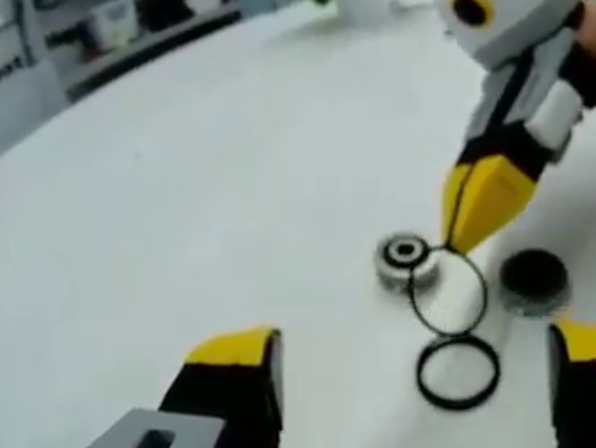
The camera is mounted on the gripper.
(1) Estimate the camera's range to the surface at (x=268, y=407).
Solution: 91 mm
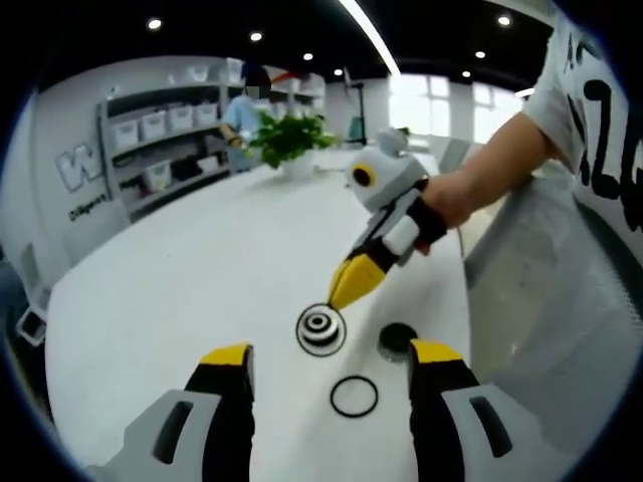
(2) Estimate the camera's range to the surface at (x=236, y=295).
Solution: 292 mm
